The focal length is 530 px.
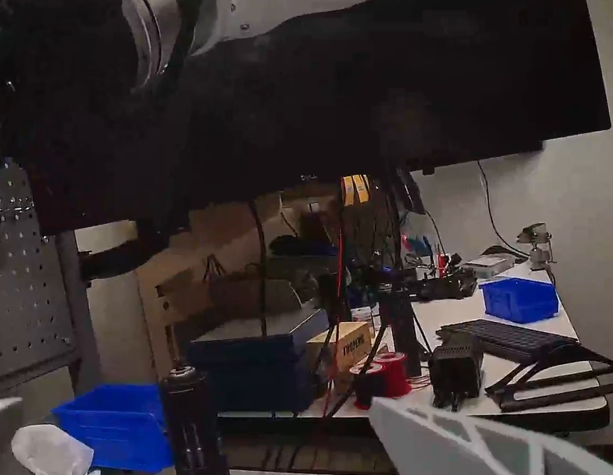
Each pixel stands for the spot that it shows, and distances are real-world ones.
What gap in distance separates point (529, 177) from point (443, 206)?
1.100 feet

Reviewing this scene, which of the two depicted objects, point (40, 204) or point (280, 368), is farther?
point (280, 368)

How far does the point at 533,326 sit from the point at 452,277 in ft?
1.77

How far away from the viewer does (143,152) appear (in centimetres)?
54.7

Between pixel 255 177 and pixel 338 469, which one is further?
pixel 338 469

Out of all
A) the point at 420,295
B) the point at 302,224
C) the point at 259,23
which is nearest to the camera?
the point at 259,23

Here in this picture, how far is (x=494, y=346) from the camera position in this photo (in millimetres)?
1090

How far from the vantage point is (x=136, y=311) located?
105.2 cm

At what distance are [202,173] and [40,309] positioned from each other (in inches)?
13.41

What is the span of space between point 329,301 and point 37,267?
2.402 ft

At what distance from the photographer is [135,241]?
2.337 ft

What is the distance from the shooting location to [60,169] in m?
0.22

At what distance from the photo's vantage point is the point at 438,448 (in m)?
0.09

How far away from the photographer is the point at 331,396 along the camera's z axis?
95.4cm

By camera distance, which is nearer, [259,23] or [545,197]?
[259,23]

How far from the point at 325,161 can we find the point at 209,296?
765mm

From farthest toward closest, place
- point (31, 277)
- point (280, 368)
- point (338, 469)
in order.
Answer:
point (280, 368) → point (338, 469) → point (31, 277)

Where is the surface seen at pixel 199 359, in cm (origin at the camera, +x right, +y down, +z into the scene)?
(-19.4, 23.3, 98.6)

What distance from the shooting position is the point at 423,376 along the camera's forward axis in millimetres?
1025

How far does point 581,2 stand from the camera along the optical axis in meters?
0.52

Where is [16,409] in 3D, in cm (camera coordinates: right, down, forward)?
(-5.8, 3.5, 9.6)

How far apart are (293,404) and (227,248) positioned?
639 millimetres

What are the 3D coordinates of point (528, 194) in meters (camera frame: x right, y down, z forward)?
(0.851, -0.165, 2.135)
